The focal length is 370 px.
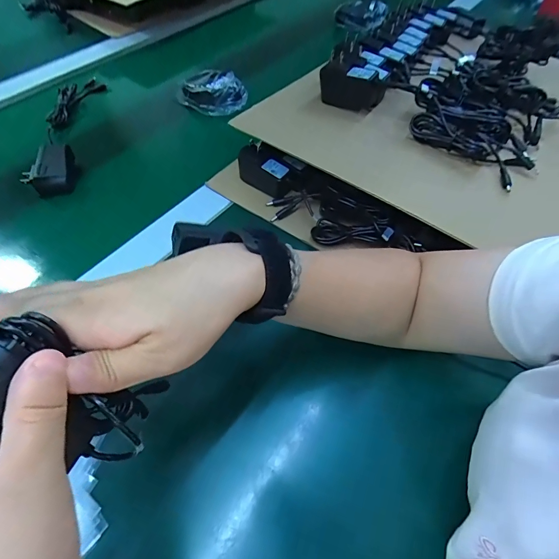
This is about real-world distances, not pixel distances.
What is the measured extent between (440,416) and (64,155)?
0.55 metres

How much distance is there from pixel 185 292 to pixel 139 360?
39 mm

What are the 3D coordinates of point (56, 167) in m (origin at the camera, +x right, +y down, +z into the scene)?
(-0.293, -0.147, 0.480)

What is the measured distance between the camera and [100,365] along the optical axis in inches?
6.76

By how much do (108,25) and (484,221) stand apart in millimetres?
832

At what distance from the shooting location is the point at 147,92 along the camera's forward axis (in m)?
0.83

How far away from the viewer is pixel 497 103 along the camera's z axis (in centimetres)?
45.6

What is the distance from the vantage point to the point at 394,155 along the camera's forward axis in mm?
463

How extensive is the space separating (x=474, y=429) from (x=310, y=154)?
1.300 ft

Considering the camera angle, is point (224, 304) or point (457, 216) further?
point (457, 216)

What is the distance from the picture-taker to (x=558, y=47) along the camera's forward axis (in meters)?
0.50

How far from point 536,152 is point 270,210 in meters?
0.33

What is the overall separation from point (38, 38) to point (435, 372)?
109.8 cm

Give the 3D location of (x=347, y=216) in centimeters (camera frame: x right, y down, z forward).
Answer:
(8.2, -7.6, 43.9)

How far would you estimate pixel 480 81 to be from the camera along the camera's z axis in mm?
439

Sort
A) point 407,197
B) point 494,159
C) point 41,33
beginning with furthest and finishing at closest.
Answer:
point 41,33 → point 407,197 → point 494,159

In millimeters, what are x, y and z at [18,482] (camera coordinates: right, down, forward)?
(-94, 73, 132)

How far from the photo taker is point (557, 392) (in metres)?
0.20

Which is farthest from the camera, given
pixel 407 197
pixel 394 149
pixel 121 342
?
pixel 407 197

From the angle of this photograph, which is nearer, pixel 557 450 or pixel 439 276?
pixel 557 450

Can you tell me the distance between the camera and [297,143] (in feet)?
1.74

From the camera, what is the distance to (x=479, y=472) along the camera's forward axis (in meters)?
0.23

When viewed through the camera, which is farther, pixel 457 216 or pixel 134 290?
pixel 457 216
